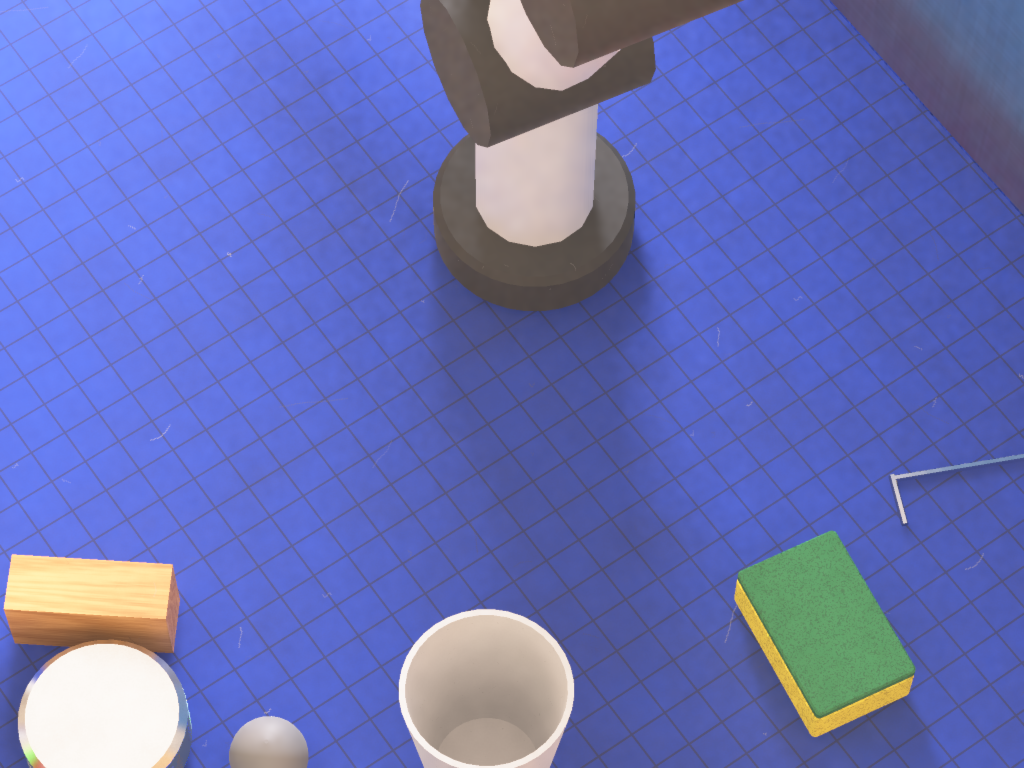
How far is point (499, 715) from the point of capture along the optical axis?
1.671 meters

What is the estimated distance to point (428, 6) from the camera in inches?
64.58

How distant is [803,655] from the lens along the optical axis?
1.661m

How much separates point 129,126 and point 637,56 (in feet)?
1.156

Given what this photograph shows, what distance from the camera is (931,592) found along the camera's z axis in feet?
5.618

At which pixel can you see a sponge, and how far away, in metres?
(824, 633), 1.667 metres

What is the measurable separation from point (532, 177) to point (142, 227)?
0.791 feet

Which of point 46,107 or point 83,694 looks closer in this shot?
point 83,694

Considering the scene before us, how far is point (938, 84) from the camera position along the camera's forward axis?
1.917 meters

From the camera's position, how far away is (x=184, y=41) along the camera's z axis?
187.1cm

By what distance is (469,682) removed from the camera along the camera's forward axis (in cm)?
164.2

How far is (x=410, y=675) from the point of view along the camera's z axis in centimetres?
158.3

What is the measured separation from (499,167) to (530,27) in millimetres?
189

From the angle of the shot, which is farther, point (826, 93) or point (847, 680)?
point (826, 93)

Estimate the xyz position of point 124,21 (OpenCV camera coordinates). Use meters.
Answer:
(-0.222, -0.207, 1.878)

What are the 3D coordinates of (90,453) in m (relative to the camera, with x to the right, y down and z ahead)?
(-0.224, 0.037, 1.748)

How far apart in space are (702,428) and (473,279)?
148 mm
